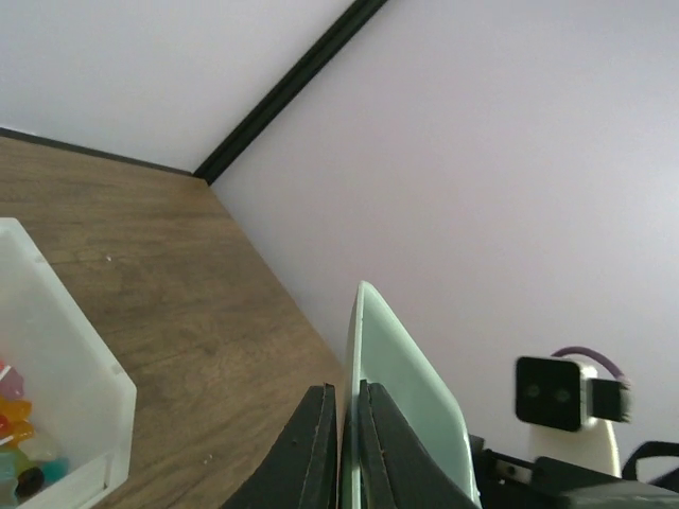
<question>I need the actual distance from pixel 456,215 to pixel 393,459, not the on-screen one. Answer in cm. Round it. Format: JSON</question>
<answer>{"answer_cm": 64}</answer>
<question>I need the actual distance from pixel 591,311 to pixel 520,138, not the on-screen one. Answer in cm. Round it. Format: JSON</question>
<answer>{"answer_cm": 28}</answer>
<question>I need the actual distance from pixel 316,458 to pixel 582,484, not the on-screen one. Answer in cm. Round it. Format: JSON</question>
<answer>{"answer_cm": 22}</answer>
